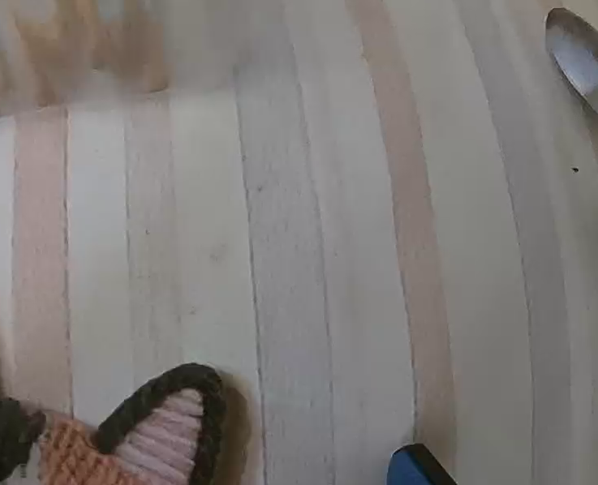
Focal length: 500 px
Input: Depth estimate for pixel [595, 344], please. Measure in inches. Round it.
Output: 5 inches
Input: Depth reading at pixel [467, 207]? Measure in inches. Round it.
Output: 5 inches
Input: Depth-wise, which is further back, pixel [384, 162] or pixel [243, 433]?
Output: pixel [384, 162]
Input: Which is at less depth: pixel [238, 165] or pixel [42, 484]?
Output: pixel [42, 484]
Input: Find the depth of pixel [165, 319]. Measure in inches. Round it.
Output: 4 inches
